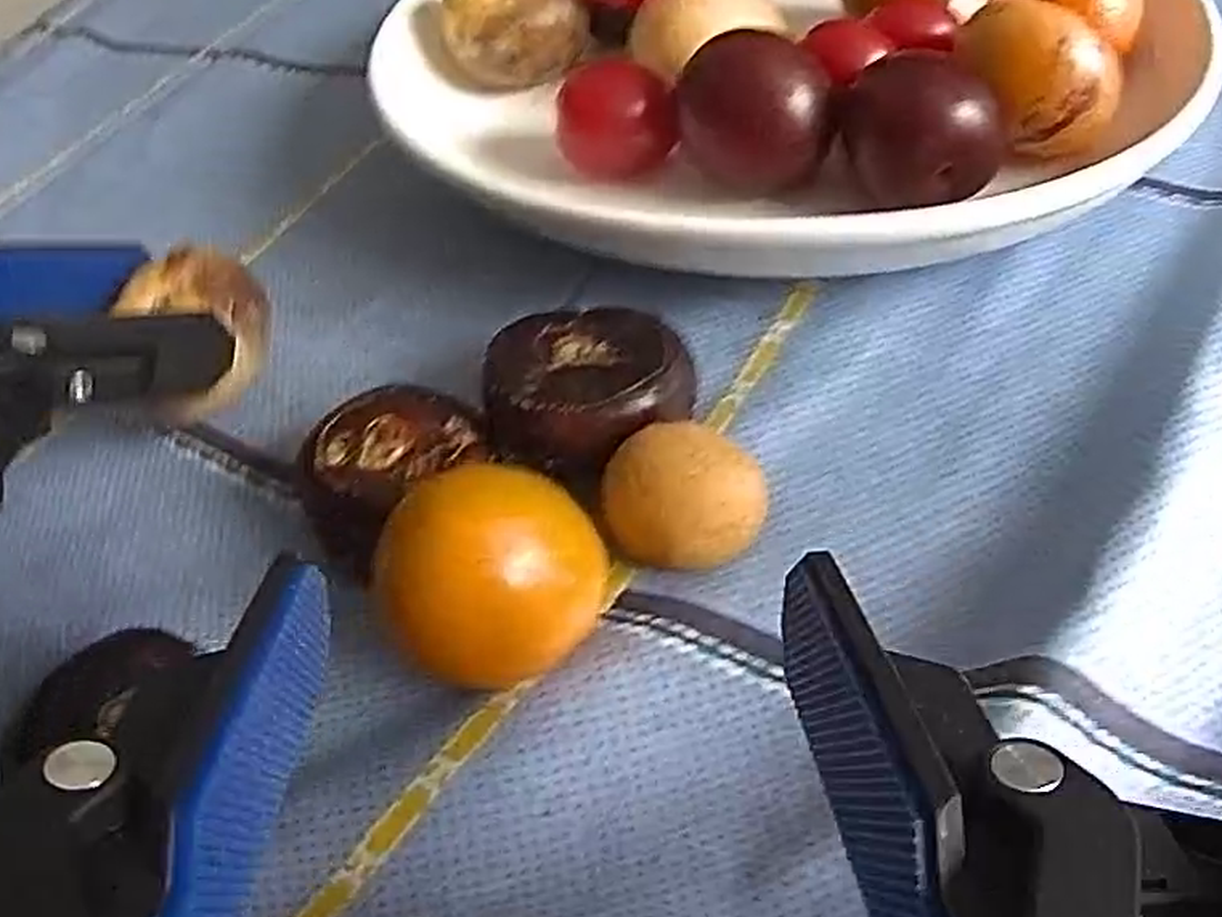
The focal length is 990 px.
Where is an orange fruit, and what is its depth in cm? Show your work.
Location: (485, 566)
Opposite edges: (427, 477), (550, 667)
Apparent size = sqrt((550 - 427)^2 + (667 - 477)^2) = 226 px
Physical size: about 3.7 cm
Distance = focal length * physical size / apparent size = 990 * 3.7 / 226 = 16.2 cm
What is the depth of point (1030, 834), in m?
0.066
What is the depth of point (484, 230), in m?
0.271
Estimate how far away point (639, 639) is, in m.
0.167
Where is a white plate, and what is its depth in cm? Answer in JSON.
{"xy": [646, 225], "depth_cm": 19.6}
